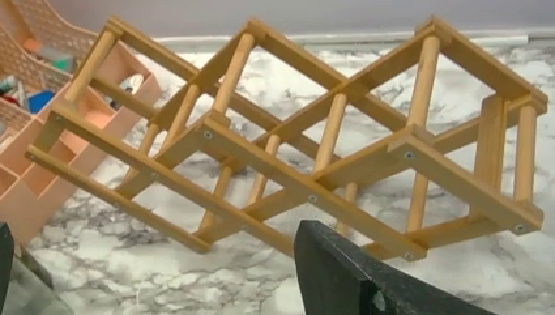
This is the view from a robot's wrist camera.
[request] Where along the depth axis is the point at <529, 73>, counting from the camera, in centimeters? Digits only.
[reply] 73.4
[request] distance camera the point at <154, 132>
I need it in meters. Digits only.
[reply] 0.658
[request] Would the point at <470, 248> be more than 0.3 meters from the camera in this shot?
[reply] yes
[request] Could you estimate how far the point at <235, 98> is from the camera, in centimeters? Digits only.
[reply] 60.5
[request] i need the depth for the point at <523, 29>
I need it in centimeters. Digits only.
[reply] 78.3
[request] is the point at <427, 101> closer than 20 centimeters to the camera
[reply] no
